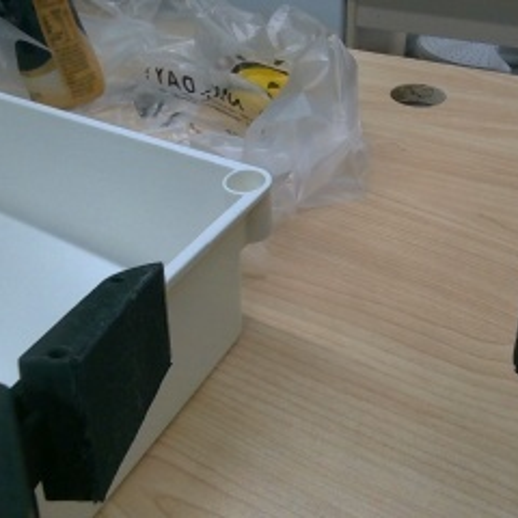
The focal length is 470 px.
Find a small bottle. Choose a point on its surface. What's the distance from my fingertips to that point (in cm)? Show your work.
Where the fingertips would meet: pixel (338, 285), depth ≈ 11.2 cm
Small bottle: pixel (61, 72), depth ≈ 31.8 cm
Ahead = object depth - fingertip depth = 31.8 - 11.2 = 20.6 cm
Right of the fingertips ≈ -17.3 cm
Down from the fingertips ≈ -13.4 cm
Distance = sqrt(ahead^2 + right^2 + down^2) = sqrt(20.6^2 + (-17.3)^2 + (-13.4)^2) = 30.1 cm
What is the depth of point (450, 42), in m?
1.798
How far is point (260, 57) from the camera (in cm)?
36.9
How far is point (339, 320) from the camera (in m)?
0.234
